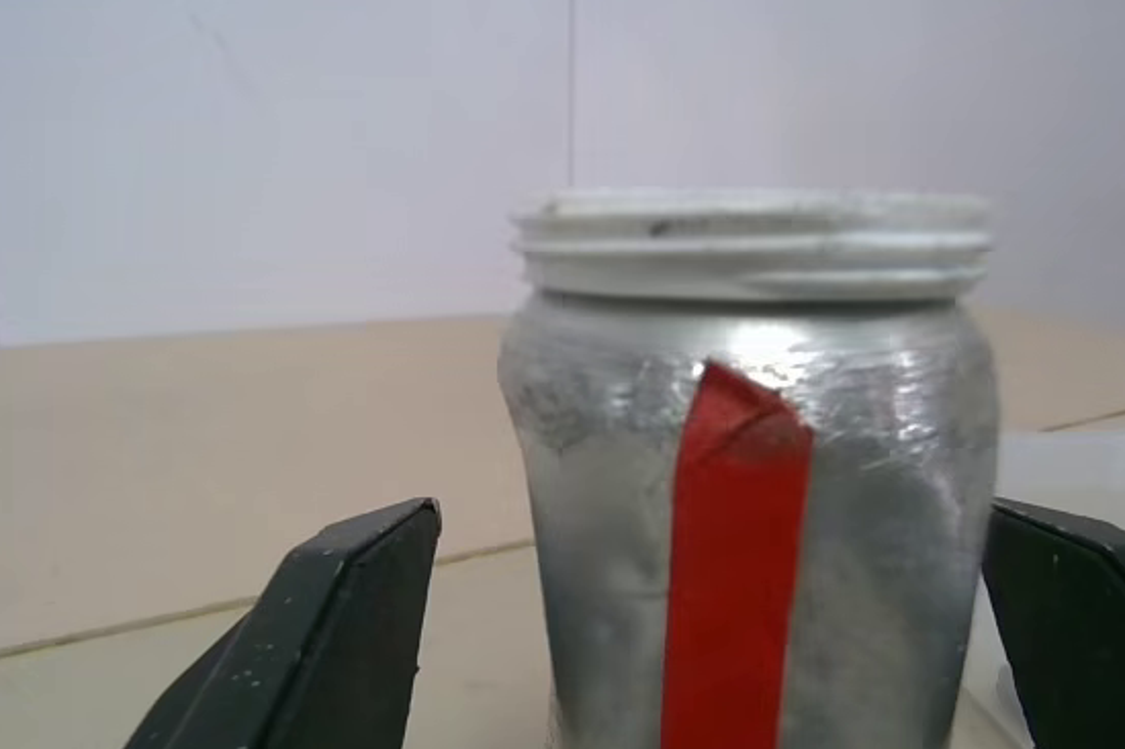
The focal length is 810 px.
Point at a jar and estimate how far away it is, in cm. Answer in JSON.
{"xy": [749, 606], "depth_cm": 6.3}
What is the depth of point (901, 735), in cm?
7.1
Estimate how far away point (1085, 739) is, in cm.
7.5
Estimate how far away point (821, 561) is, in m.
0.063
